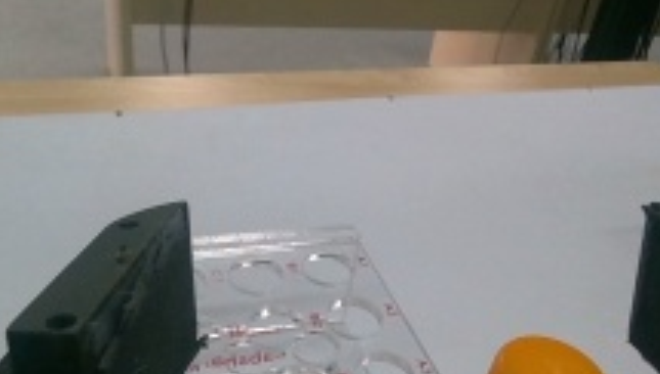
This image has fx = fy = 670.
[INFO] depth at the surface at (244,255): 215 mm
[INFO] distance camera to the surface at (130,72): 1677 mm
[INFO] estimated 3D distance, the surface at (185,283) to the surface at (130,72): 1678 mm
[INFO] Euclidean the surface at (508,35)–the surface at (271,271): 1762 mm
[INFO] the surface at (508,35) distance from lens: 1842 mm
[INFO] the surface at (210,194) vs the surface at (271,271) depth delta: 159 mm
